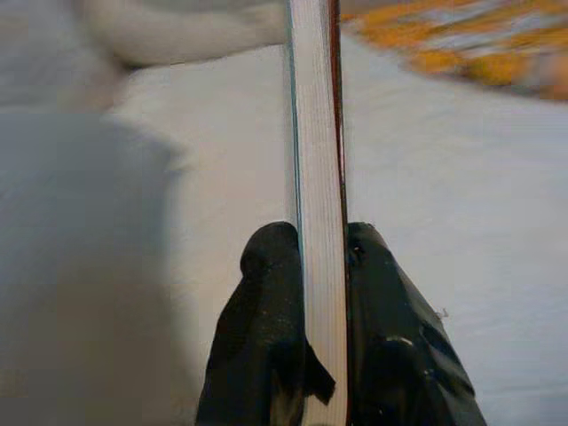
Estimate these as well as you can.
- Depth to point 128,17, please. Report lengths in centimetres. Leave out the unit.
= 87.7
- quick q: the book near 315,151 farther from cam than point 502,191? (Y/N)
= N
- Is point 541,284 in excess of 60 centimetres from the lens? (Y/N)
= N
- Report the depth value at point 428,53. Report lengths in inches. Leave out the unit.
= 34.4
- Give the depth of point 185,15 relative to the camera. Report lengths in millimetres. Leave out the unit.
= 910
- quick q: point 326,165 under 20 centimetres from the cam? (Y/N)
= Y
